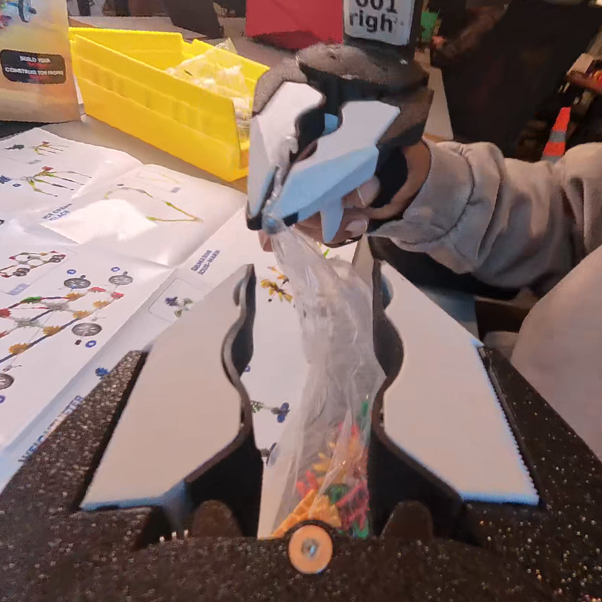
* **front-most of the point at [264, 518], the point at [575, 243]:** point at [264, 518]
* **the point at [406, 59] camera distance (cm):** 22.0
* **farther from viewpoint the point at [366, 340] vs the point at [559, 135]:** point at [559, 135]
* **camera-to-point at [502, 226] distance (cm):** 31.9
